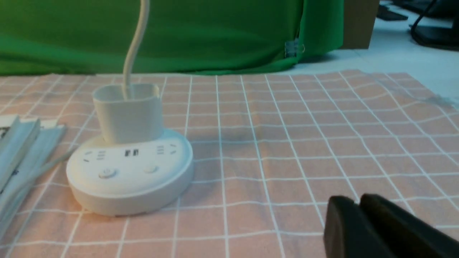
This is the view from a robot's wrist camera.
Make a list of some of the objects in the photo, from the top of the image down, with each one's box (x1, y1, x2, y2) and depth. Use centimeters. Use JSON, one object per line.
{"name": "green cloth", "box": [0, 0, 343, 75], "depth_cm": 60.4}
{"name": "brown cardboard box", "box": [341, 0, 379, 49], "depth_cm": 71.1}
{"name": "black electronic device", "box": [410, 0, 459, 51], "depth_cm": 79.6}
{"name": "black electronic device", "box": [377, 5, 408, 21], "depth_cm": 103.2}
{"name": "white plastic strip", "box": [0, 115, 20, 153], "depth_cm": 38.4}
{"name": "white plastic strip", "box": [0, 117, 40, 190], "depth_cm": 37.0}
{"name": "white round device", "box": [67, 129, 193, 216], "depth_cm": 32.1}

